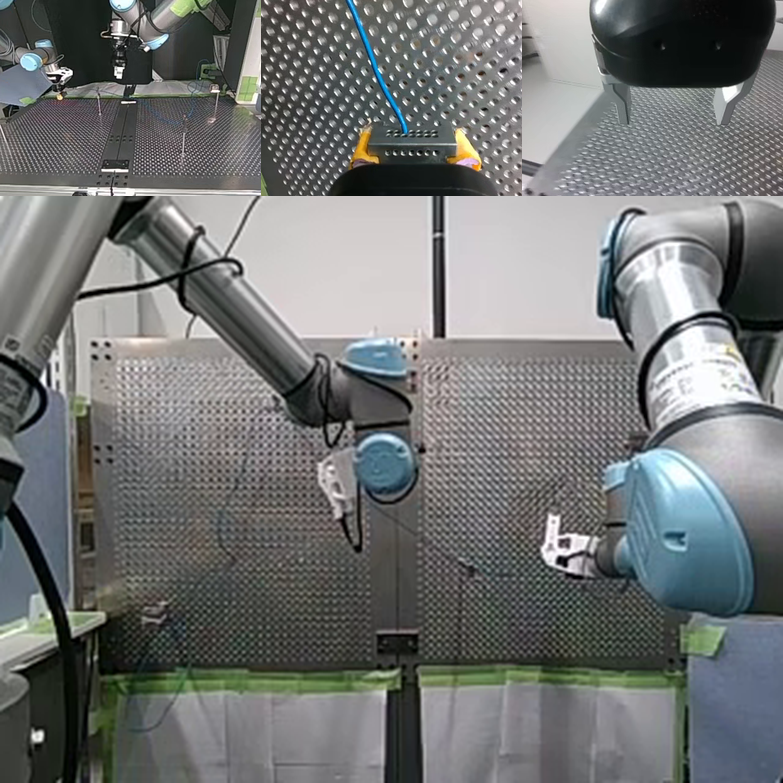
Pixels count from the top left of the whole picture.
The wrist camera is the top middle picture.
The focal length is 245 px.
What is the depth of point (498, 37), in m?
0.226
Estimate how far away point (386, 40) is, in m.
0.252
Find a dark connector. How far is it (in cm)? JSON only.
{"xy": [413, 139], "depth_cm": 11.5}
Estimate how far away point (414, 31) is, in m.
0.240
